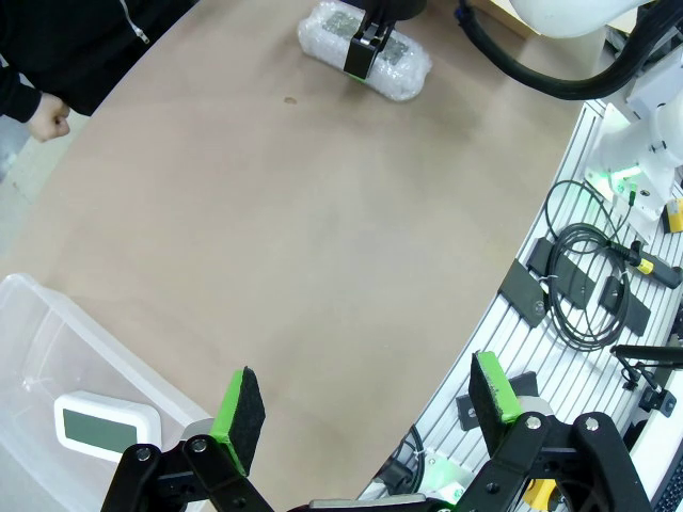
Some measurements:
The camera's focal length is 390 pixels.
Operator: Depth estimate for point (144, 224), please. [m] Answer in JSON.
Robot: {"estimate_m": 0.440}
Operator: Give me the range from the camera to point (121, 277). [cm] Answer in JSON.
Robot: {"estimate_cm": 43.0}
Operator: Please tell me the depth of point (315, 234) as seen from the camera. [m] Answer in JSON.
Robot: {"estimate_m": 0.455}
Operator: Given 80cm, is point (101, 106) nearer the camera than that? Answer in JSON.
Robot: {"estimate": true}
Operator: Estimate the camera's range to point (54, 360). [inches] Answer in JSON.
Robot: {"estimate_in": 16.1}
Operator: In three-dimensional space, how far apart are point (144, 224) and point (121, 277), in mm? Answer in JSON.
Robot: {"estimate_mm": 74}
